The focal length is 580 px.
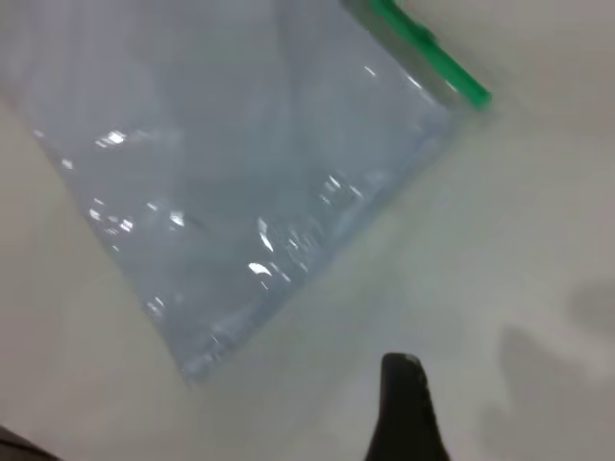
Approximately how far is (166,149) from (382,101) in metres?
0.14

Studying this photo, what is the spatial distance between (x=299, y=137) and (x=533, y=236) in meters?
0.14

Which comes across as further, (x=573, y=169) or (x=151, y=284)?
(x=151, y=284)

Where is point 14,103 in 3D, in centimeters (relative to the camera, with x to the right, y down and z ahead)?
(-21.1, -9.7, 43.3)

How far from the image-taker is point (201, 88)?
374 millimetres

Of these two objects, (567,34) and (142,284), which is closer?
(567,34)

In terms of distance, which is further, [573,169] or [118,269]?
[118,269]

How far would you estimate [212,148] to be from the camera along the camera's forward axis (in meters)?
0.37

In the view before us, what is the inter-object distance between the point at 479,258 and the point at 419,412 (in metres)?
0.21

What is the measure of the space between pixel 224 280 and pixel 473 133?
166 mm

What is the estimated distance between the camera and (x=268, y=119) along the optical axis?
0.35 meters

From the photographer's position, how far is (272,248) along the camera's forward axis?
1.130ft

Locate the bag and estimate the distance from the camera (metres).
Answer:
[239,162], 0.358 metres

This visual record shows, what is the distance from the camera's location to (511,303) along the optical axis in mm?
294

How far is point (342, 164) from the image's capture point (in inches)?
13.15

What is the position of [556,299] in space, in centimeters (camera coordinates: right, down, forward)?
(12.4, 3.1, 28.7)

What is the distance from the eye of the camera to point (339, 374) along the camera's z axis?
0.32 meters

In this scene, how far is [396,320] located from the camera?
31.3 cm
